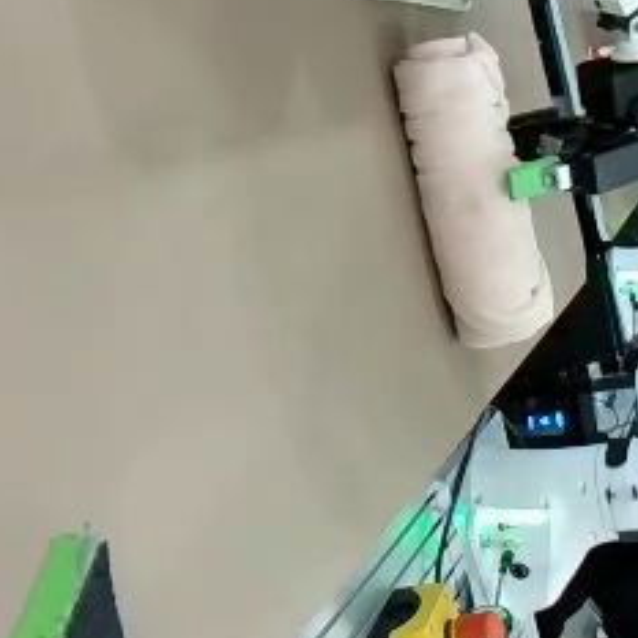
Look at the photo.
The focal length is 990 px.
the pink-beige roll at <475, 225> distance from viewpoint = 66.5 centimetres
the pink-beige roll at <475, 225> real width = 6.1 centimetres
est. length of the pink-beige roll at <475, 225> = 21.5 centimetres
